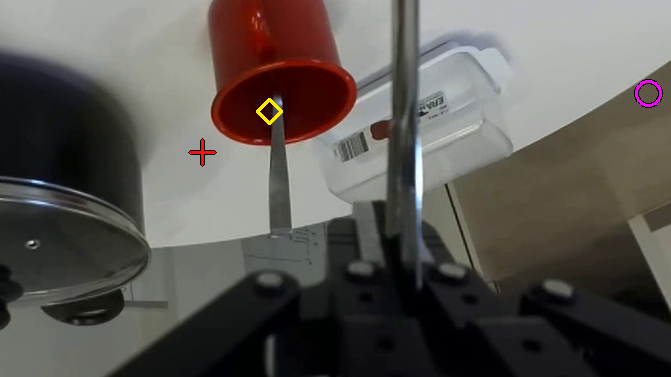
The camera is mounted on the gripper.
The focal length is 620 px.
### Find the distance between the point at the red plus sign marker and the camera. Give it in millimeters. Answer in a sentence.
The distance from the camera to the point at the red plus sign marker is 553 mm.

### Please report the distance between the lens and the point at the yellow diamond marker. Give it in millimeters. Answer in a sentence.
The estimated depth of the point at the yellow diamond marker from the camera is 412 mm.

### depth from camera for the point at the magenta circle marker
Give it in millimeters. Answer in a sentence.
The estimated depth of the point at the magenta circle marker from the camera is 2255 mm.

